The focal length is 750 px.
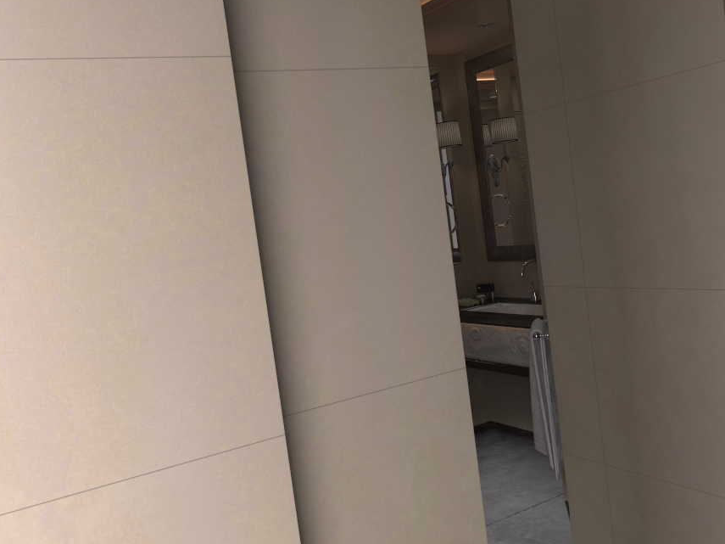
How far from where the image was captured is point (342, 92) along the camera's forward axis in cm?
145

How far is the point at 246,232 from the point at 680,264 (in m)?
1.56

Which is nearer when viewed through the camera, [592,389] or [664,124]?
[664,124]

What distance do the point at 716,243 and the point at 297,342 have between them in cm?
139

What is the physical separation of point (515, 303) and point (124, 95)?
3837mm

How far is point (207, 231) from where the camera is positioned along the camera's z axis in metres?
1.20

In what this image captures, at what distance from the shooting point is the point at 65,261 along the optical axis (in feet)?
3.58

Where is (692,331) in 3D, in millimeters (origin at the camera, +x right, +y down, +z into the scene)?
(993, 179, 2287)

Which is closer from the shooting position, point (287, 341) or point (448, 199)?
point (287, 341)

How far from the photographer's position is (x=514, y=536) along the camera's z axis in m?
3.38

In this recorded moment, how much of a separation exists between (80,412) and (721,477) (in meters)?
1.94

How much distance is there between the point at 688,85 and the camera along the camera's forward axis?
218 centimetres

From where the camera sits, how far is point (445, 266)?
158 cm

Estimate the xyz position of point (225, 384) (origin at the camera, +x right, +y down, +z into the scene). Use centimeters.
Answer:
(-22, 18, 122)

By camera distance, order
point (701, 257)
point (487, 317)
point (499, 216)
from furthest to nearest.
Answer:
point (499, 216), point (487, 317), point (701, 257)

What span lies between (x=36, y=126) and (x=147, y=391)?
1.39ft

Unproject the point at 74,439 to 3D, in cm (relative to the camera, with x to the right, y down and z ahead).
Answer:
(-42, 25, 110)

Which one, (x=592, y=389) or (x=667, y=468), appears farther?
(x=592, y=389)

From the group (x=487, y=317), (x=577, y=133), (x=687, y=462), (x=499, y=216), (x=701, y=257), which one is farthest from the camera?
(x=499, y=216)

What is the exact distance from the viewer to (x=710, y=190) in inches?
85.4

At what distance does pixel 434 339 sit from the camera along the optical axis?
5.13ft

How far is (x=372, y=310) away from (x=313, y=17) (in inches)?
22.5

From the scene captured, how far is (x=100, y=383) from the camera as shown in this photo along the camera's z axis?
3.66ft
